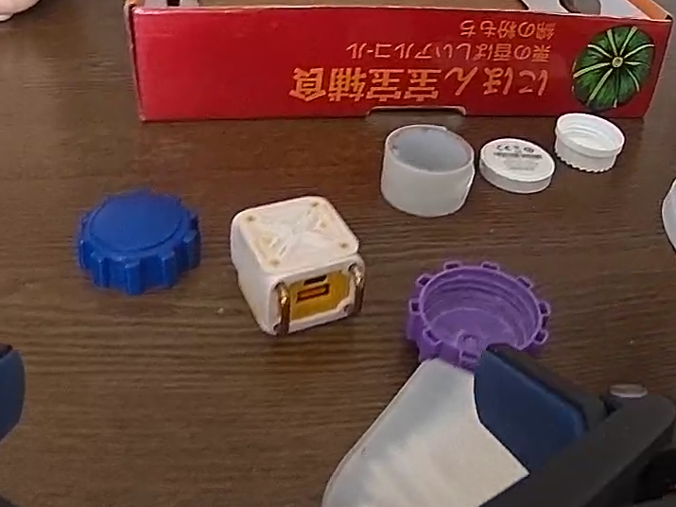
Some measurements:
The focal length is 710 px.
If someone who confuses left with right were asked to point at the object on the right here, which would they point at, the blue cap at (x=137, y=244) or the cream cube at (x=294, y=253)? The blue cap
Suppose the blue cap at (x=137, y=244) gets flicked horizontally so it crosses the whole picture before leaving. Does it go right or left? Right
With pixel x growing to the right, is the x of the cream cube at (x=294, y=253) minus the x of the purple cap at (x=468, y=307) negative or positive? Negative
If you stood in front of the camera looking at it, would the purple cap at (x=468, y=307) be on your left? Yes
